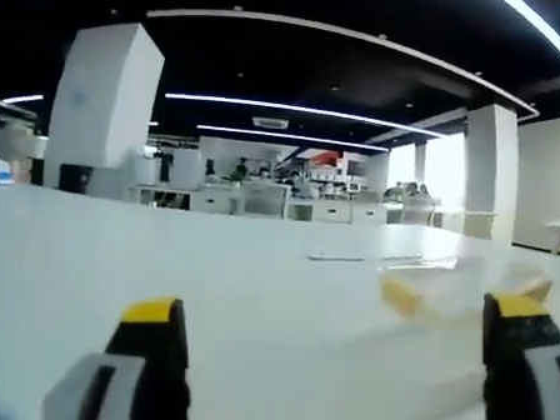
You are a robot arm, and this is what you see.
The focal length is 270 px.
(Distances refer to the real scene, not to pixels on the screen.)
Query: Now find how far the spot at (513, 208) is from the spot at (246, 121). Round it.
Result: 5.3 metres
Query: Let me know the depth of the spot at (415, 61). Round it.
Result: 2.7 metres
Query: Which sits in front relative to the camera, the spot at (390, 14) or the spot at (415, 351)?
Result: the spot at (415, 351)
